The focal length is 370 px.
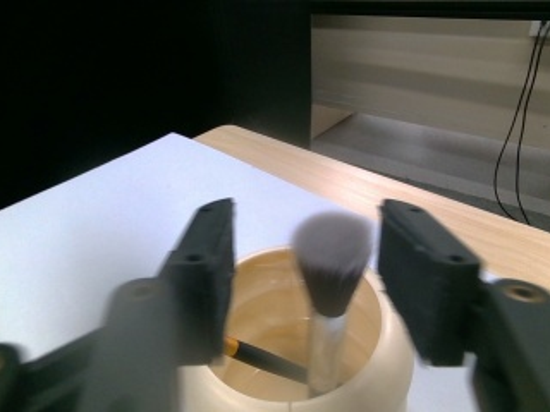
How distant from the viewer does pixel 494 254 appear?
32.5 cm

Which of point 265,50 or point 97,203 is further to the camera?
point 265,50

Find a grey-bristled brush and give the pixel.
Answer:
(332, 249)

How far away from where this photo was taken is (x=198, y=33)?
1.297 metres

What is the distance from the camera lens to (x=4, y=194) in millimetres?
1040

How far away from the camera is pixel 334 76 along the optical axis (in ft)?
5.342

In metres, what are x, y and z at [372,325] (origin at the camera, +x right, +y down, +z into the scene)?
(0.041, 0.050, 0.157)

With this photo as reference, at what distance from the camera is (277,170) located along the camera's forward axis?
1.615ft

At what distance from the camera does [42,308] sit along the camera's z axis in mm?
311

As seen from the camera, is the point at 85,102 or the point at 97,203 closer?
the point at 97,203

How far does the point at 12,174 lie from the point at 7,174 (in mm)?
12

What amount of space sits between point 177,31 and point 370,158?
100.7 centimetres

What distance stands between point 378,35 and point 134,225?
1323 mm

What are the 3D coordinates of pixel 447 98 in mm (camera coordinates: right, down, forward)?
(624, -389, 1343)

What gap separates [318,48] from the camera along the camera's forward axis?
5.274ft

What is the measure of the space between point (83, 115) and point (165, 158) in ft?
2.502

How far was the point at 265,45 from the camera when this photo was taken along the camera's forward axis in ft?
4.190

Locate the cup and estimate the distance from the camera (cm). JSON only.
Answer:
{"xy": [392, 368], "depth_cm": 13.4}

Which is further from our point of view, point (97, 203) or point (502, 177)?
point (502, 177)
